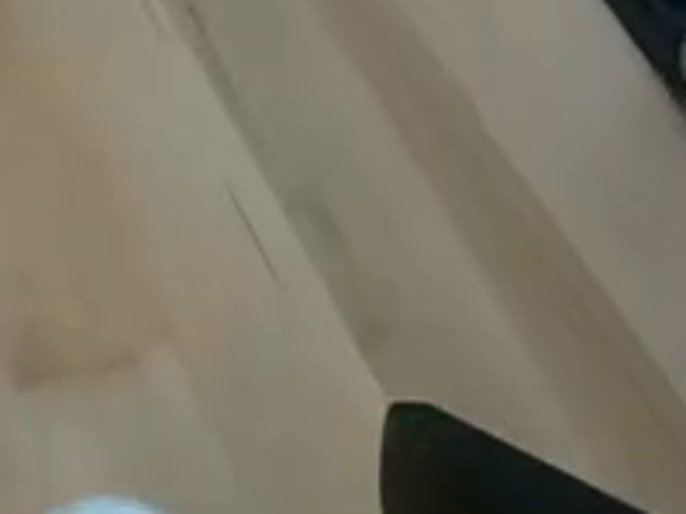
### Tell me if the spot at pixel 232,56 is beyond 8 inches from the camera. Format: JSON
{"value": true}

### If I'm looking through this camera, how far away is the spot at pixel 639,284? Use inches. Format: JSON
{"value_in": 13.5}

### What distance is the spot at pixel 346,319 from the camera at? Use inches. Format: JSON
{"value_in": 12.1}

### How much further from the lens than the spot at pixel 81,360 is the spot at pixel 177,22? Use inches. Format: JSON
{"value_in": 2.3}

### Can you see whether the spot at pixel 518,74 or the spot at pixel 656,484 is farther from the camera? Format: JSON
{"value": "spot at pixel 518,74"}

